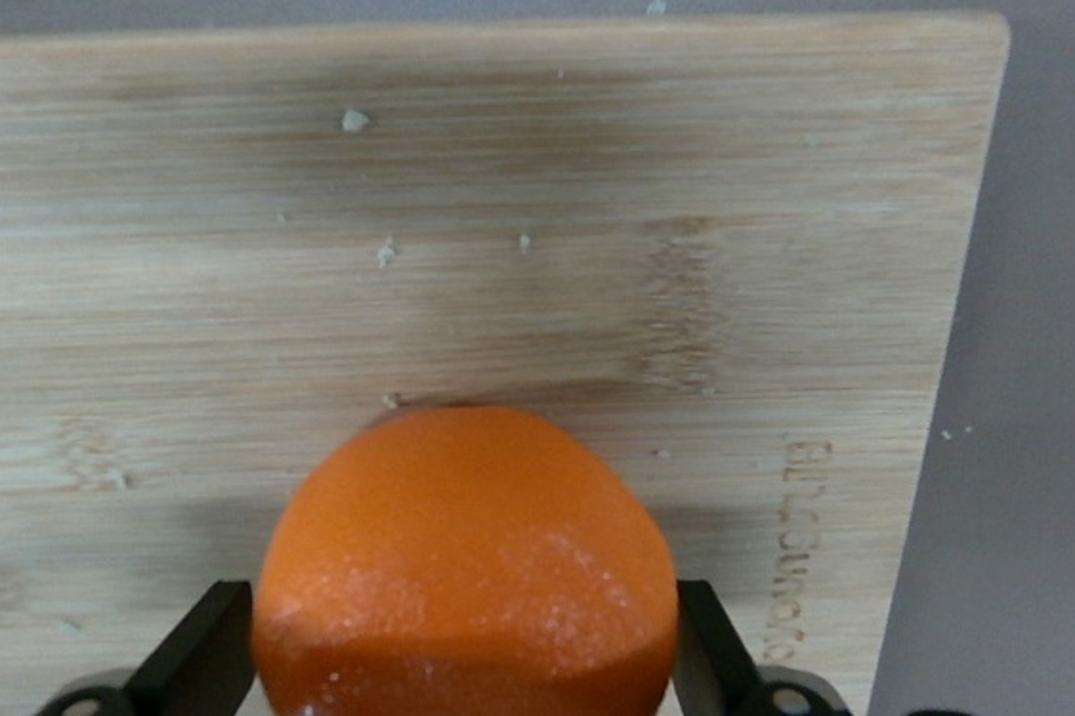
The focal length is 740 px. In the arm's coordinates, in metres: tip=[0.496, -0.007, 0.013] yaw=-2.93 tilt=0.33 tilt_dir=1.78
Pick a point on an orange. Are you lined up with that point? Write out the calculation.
Orange: at (468, 602)
Spot straight below the gripper: (464, 582)
Gap right in the image ≈ 0.005 m
Gap up in the image ≈ 0.041 m (measured in the arm's xy plane; from this camera angle, the point appears below the landing spot)
Image right, in the arm's axes = (cos(yaw), sin(yaw)) = (cos(-2.93), sin(-2.93)) = (-0.978, -0.210)
Image up, in the arm's axes = (-sin(yaw), cos(yaw)) = (0.210, -0.978)
Move = gap right * image right + gap up * image up = 0.005 * (-0.978, -0.210) + 0.041 * (0.210, -0.978) = (0.004, -0.041) m
Goal = tip + move = (0.496, -0.007) + (0.004, -0.041) = (0.500, -0.048) m
Length of the move = sqrt(0.004^2 + (-0.041)^2) = 0.041 m
Lined up (within 0.02 m)? 0.041 >= 0.02, so no
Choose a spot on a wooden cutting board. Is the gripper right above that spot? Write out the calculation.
Wooden cutting board: at (676, 239)
Spot straight below the gripper: (464, 582)
Gap right in the image ≈ 0.043 m
Gap up in the image ≈ 0.080 m
Image right, in the arm's axes = (cos(yaw), sin(yaw)) = (cos(-2.93), sin(-2.93)) = (-0.978, -0.210)
Image up, in the arm's axes = (-sin(yaw), cos(yaw)) = (0.210, -0.978)
Move = gap right * image right + gap up * image up = 0.043 * (-0.978, -0.210) + 0.080 * (0.210, -0.978) = (-0.025, -0.087) m
Goal = tip + move = (0.496, -0.007) + (-0.025, -0.087) = (0.471, -0.094) m
Length of the move = sqrt((-0.025)^2 + (-0.087)^2) = 0.091 m
Lined up (within 0.02 m)? 0.091 >= 0.02, so no
